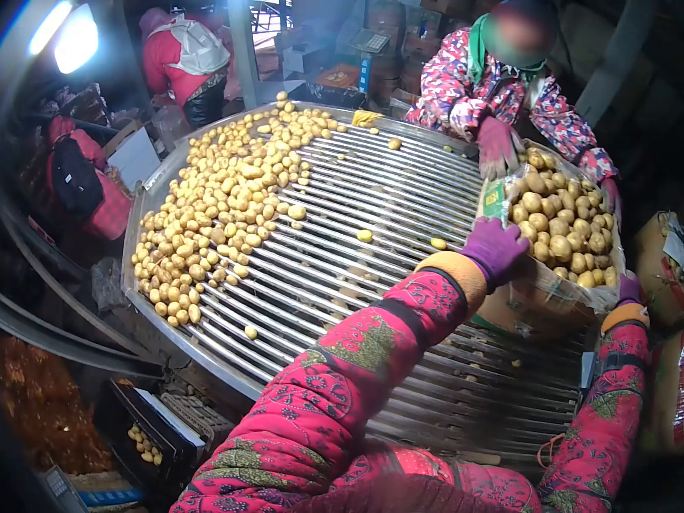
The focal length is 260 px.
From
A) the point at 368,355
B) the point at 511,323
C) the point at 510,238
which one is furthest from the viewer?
the point at 511,323

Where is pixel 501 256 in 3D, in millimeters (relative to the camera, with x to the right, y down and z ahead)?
(226, -1, 327)

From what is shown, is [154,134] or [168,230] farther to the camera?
[154,134]

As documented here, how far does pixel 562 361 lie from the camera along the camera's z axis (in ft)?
1.572

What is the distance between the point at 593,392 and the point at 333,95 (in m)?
1.627

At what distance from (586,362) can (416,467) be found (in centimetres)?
32.2

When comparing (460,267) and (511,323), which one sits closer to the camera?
(460,267)

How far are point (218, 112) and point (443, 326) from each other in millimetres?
1972

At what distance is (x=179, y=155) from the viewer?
930 mm

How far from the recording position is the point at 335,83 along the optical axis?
1.499m

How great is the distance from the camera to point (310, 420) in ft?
0.622

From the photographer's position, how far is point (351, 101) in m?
1.281

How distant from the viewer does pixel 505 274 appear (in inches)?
13.32

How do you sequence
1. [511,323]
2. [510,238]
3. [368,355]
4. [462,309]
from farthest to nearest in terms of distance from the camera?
[511,323] → [510,238] → [462,309] → [368,355]

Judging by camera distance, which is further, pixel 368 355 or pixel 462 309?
pixel 462 309

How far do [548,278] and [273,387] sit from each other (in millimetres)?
436

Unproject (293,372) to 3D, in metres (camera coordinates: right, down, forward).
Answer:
(-0.049, 0.110, 0.233)

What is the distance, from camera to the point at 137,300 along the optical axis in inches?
23.34

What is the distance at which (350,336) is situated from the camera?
0.257 m

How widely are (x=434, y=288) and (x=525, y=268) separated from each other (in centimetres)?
20.1

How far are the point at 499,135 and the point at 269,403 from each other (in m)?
0.630

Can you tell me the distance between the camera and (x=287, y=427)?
0.585 ft

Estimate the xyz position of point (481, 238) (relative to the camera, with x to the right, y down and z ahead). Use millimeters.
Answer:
(207, -28, 354)
